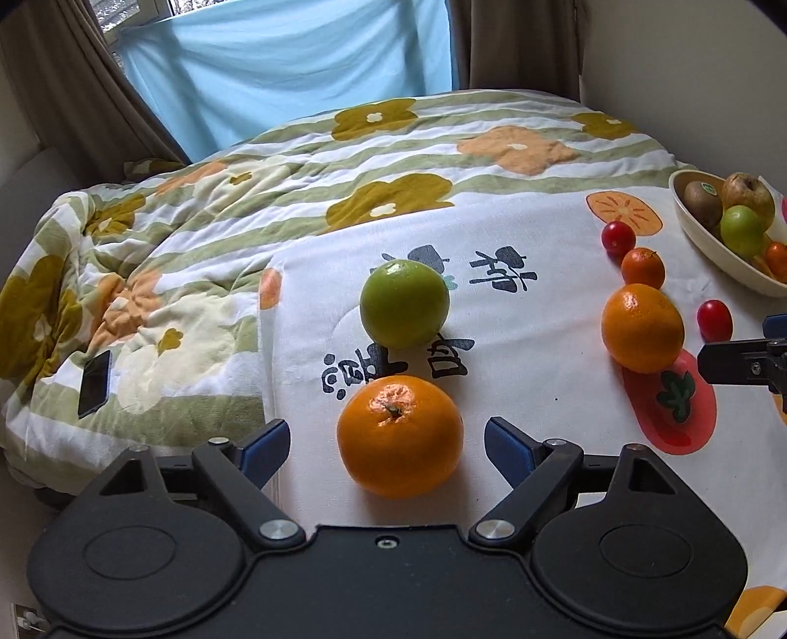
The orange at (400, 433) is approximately 5.9 cm in width.
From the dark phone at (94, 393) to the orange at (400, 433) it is 62.8 cm.
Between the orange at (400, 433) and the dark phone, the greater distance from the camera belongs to the dark phone.
